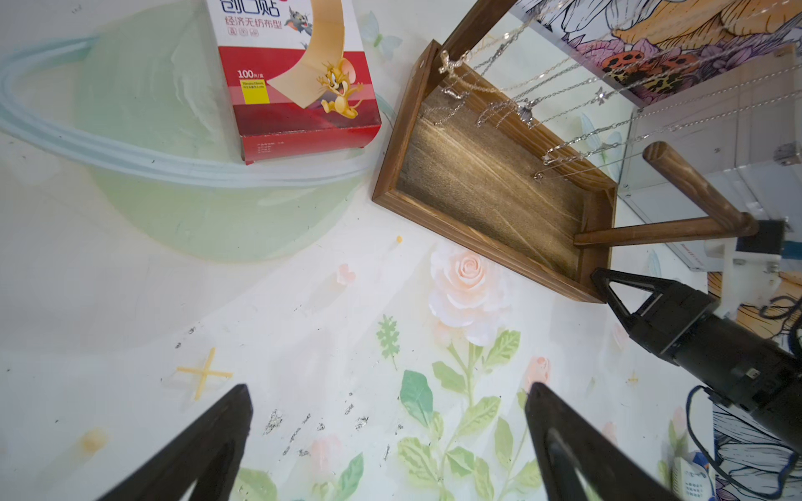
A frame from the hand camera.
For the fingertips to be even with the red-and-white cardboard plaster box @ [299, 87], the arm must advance 16.1 cm.
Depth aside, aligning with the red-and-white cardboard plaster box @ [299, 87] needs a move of 6.5 cm to the left and 9.0 cm up.
